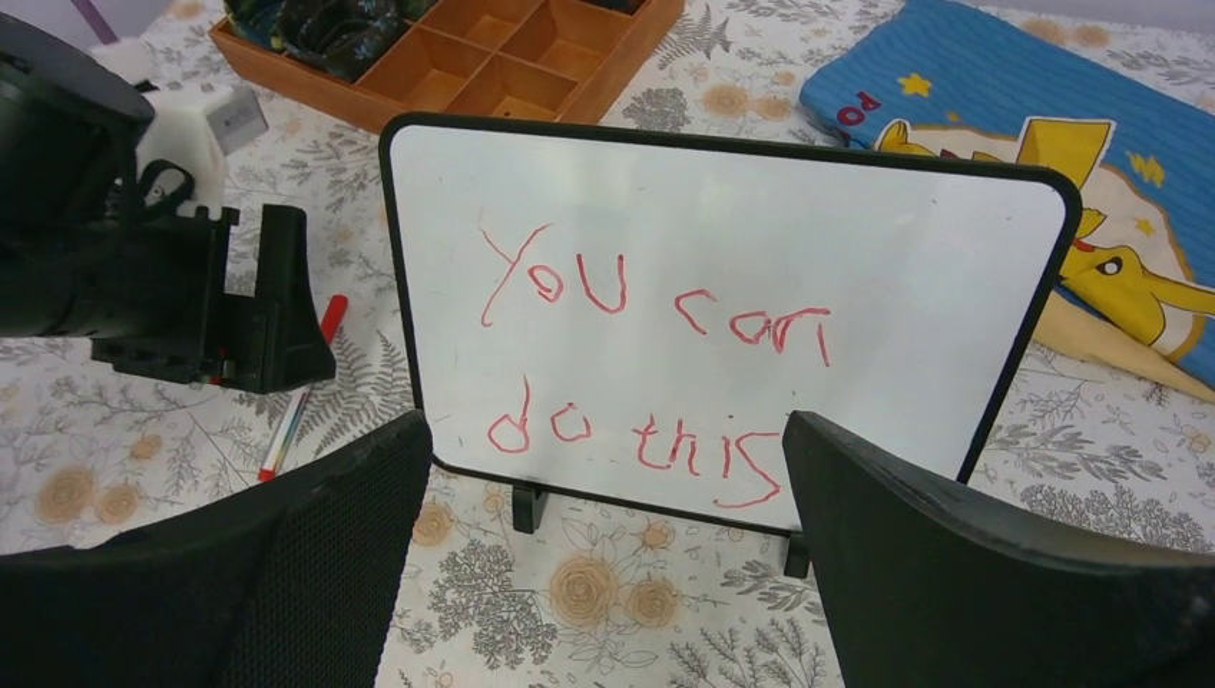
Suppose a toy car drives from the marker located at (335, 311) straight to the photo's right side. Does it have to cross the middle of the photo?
yes

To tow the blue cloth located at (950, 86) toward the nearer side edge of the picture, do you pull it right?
yes

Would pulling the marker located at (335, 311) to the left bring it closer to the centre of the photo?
no

